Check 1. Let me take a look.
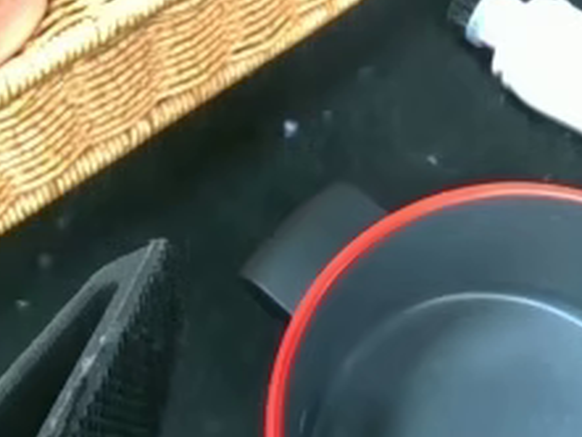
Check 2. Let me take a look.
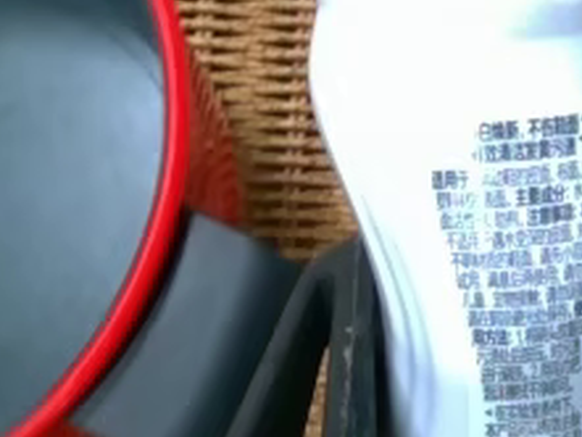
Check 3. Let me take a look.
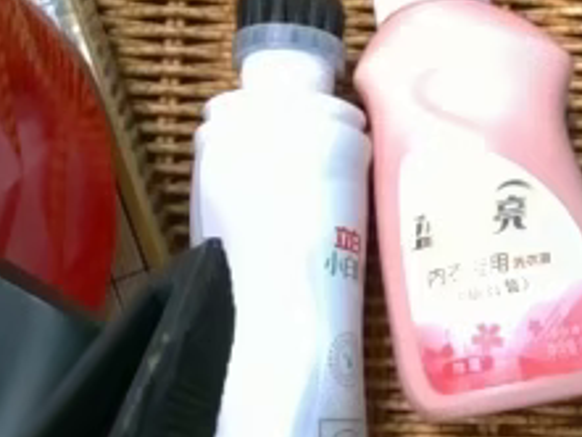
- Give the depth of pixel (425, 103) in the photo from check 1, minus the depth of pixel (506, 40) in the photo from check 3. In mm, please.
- 142 millimetres.
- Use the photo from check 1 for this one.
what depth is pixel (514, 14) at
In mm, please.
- 326 millimetres.
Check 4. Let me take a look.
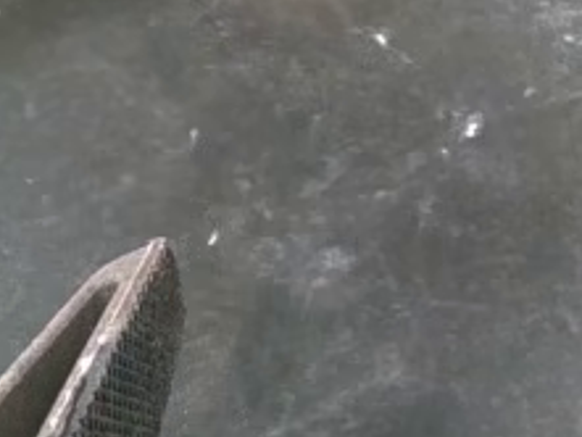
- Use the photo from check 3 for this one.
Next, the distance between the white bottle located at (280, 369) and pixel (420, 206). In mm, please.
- 46 millimetres.
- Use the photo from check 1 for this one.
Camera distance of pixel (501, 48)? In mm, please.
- 328 millimetres.
